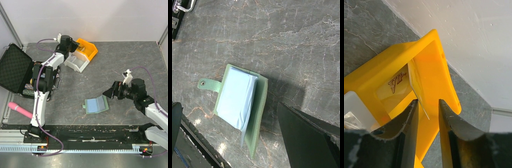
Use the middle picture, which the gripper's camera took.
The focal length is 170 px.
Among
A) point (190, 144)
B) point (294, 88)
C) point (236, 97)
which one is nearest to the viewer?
point (294, 88)

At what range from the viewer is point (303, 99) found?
23.4cm

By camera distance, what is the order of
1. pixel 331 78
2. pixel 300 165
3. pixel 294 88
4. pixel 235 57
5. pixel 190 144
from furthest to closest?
pixel 190 144, pixel 235 57, pixel 294 88, pixel 331 78, pixel 300 165

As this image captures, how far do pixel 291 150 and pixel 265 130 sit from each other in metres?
0.146

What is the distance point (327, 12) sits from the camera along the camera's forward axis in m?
0.226

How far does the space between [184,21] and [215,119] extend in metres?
0.282

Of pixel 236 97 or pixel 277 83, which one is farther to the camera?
pixel 236 97

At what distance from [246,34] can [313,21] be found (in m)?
0.113

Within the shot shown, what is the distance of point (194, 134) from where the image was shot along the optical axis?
36.8 cm

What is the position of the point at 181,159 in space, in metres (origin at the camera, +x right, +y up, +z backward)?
(-0.184, -0.189, -0.384)

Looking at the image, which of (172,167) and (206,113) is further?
(172,167)

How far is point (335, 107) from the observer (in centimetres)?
21.3

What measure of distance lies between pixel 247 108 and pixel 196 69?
178mm

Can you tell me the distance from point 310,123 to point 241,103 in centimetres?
19.0

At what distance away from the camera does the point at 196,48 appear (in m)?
0.385

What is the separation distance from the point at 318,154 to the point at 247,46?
0.778ft

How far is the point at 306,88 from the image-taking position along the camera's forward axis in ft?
0.765

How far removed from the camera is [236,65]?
307mm

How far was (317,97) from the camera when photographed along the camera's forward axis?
0.225 metres

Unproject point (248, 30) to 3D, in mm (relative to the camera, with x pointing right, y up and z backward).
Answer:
(-15, 96, -298)

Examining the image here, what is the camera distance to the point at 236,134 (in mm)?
295

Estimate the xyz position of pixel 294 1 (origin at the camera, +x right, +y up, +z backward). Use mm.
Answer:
(55, 121, -253)

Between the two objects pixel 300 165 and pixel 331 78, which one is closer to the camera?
pixel 300 165
